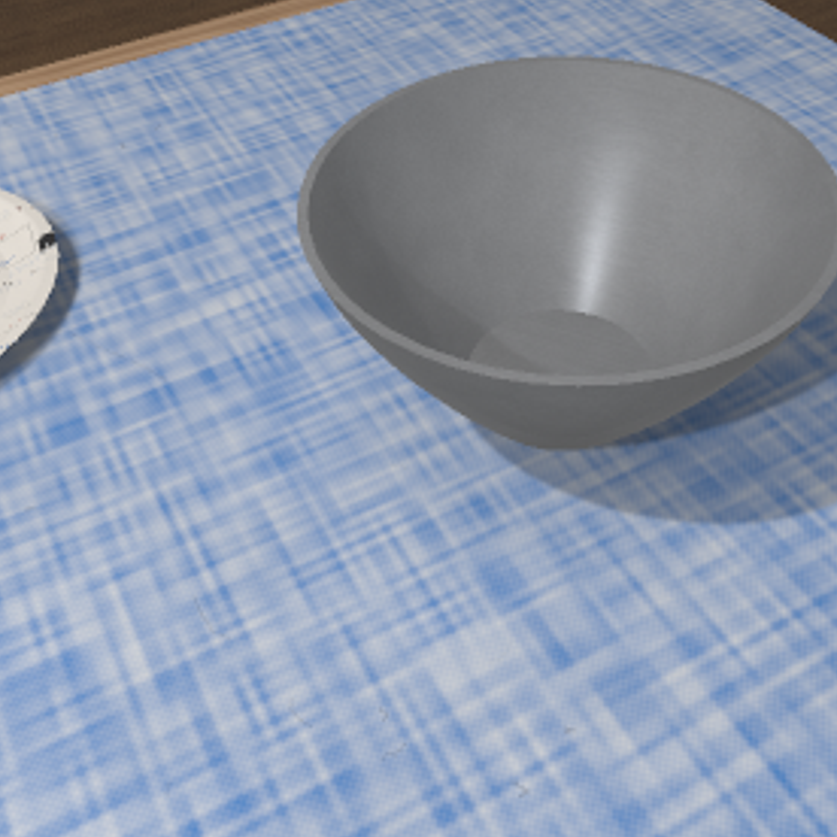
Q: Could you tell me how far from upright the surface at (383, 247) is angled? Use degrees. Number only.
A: 31
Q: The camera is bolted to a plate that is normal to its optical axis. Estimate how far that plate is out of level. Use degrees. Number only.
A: 42
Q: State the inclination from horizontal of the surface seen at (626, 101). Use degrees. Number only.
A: 68
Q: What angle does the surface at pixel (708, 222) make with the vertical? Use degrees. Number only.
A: 32
